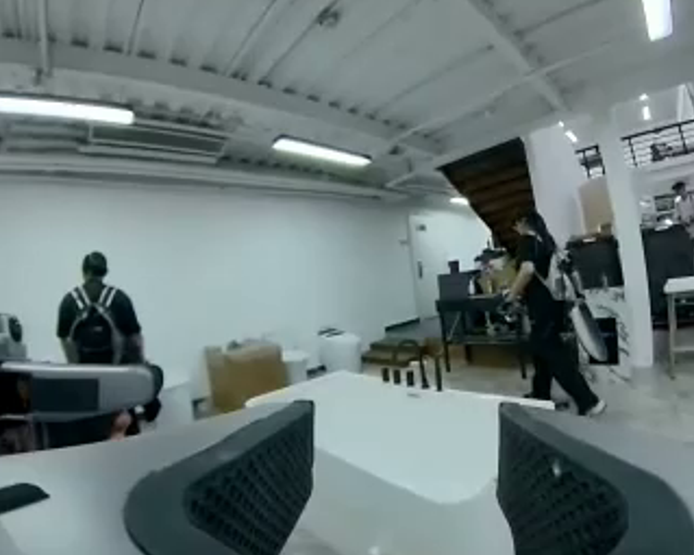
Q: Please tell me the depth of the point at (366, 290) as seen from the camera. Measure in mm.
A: It's roughly 5192 mm from the lens.
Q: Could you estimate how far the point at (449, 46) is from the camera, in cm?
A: 209.6 cm.
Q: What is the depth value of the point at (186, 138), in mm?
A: Around 2864 mm.
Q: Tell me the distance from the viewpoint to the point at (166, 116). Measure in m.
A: 2.743 m or so.
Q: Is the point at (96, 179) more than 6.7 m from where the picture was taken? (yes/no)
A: no
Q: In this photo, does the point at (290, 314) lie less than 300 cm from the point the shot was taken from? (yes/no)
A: no
